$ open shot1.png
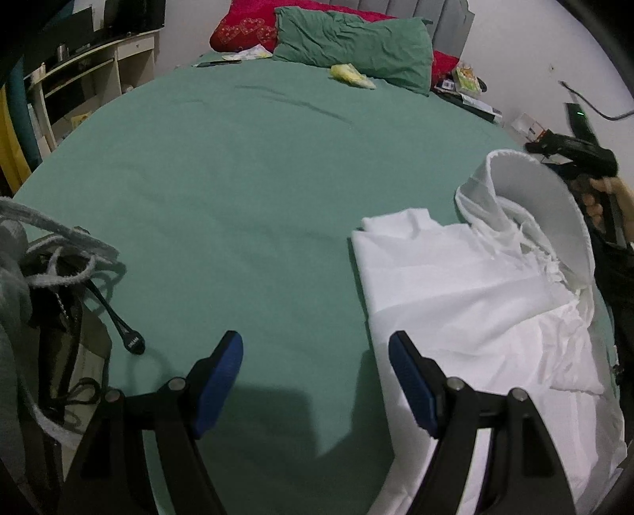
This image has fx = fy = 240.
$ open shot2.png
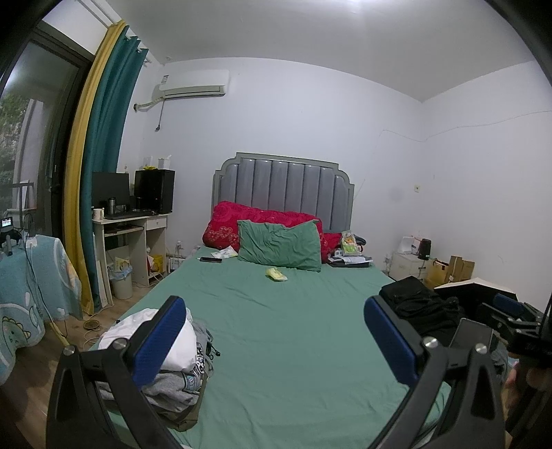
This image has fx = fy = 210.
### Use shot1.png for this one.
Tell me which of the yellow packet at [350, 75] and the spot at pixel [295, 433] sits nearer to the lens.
The spot at pixel [295, 433]

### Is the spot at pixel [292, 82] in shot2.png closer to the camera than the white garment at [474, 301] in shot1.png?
No

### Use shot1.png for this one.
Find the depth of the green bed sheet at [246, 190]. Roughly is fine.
21 cm

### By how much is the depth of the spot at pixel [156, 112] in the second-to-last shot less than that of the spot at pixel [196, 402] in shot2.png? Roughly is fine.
6 cm

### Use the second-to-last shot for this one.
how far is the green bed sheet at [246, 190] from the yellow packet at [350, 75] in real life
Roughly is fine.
60 cm

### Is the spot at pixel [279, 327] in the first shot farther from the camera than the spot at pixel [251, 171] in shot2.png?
No

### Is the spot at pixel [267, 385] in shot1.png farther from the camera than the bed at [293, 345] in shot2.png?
No

